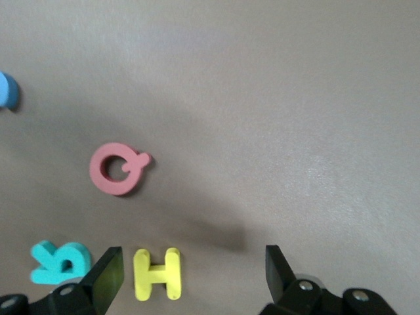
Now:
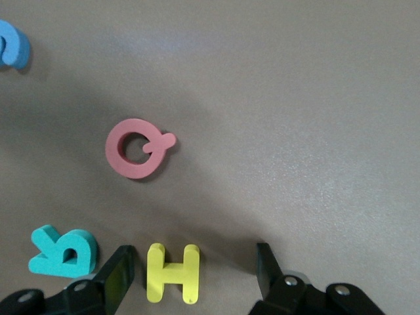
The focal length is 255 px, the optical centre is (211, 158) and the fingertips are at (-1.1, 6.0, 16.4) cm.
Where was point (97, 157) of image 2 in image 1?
[83, 179]
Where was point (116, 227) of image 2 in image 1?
[105, 237]
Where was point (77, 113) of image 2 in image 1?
[63, 141]
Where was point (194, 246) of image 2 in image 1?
[174, 249]
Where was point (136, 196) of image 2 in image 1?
[121, 209]
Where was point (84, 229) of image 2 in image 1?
[78, 241]
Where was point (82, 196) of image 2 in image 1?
[73, 213]
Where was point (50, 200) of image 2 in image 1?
[46, 219]
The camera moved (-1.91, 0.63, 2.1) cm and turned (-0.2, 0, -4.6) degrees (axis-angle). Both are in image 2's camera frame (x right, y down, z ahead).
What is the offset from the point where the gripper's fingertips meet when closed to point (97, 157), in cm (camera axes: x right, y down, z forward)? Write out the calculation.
In image 1: (83, 179)
Lens distortion: small
Corrected for the turn = (83, 179) rotated by (0.2, 0, 4.6) degrees = (82, 168)
Parallax in x = 82 - 97 = -15 px
Pixels from centre = 82 - 211 = -129 px
Depth = (focal length · move right - pixels from centre · move ahead) / parallax = (255 · (-1.91) - (-129) · 2.1) / (-15) = (-487.05 - (-270.9)) / (-15) = -216.15 / (-15) = 14.4 cm
Right of the camera = (x - centre x) · depth / focal length = (97 - 211) · 14.4 / 255 = -6.4 cm
Down from the camera = (y - centre y) · depth / focal length = (157 - 158) · 14.4 / 255 = -0.1 cm
From the fingertips = (right, down, depth) - fingertips = (-6.4, -0.1, 14.4) - (-1.1, 6.0, 16.4) = (-5.3, -6.1, -2.0) cm
Between the fingers? no
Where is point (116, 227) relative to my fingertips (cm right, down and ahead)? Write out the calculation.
In image 1: (105, 237)
Lens distortion: small
Corrected for the turn = (105, 237) rotated by (0.2, 0, 4.6) degrees = (99, 227)
Parallax in x = 99 - 116 = -17 px
Pixels from centre = 99 - 211 = -112 px
Depth = (focal length · move right - pixels from centre · move ahead) / parallax = (255 · (-1.91) - (-112) · 2.1) / (-17) = (-487.05 - (-235.2)) / (-17) = -251.85 / (-17) = 14.8 cm
Right of the camera = (x - centre x) · depth / focal length = (116 - 211) · 14.8 / 255 = -5.5 cm
Down from the camera = (y - centre y) · depth / focal length = (227 - 158) · 14.8 / 255 = 4.0 cm
From the fingertips = (right, down, depth) - fingertips = (-5.5, 4.0, 14.8) - (-1.1, 6.0, 16.4) = (-4.4, -2.0, -1.6) cm
Between the fingers? no
